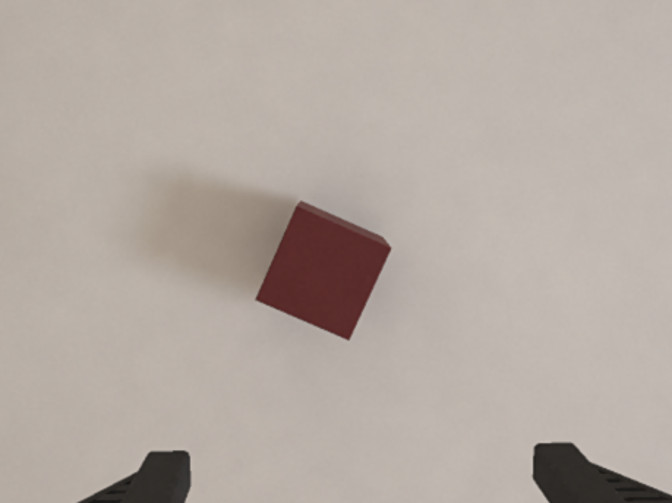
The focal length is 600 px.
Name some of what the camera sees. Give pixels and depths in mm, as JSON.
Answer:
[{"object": "block", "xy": [324, 271], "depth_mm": 211}]

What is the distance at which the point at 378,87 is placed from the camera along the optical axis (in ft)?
0.782

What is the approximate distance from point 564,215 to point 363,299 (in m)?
0.095

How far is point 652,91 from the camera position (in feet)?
0.787

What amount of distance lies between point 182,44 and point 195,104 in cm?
2.4

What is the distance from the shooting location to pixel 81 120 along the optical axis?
0.783 ft

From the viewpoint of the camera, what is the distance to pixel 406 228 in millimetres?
246

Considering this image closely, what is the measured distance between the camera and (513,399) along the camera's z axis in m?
0.257

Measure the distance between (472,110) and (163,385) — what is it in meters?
0.170

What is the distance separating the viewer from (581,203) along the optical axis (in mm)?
246

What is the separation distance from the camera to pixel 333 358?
253 mm

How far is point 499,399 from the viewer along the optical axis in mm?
257

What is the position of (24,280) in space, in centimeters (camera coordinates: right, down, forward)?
(-12.8, 1.2, 24.7)

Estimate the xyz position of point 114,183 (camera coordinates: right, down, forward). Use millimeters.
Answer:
(-89, -28, 242)
